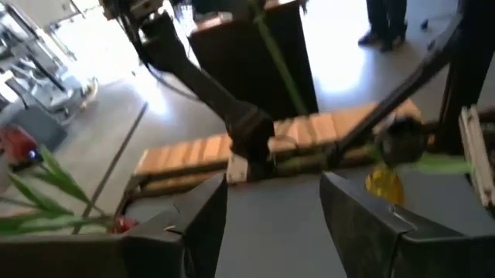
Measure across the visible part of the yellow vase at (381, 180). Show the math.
Real span: about 5.3 cm
Endpoints: (368, 175), (403, 191)
Apparent span = sqrt((403 - 368)^2 + (191 - 175)^2) = 38 px
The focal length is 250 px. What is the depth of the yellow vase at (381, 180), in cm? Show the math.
Depth = focal length * real span / apparent span = 250 * 5.3 / 38 = 34.9 cm
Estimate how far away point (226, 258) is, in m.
0.462
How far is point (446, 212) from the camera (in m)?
0.394
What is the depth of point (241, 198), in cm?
54.7
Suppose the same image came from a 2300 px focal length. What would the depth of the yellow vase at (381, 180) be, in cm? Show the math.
Depth = focal length * real span / apparent span = 2300 * 5.3 / 38 = 320.8 cm
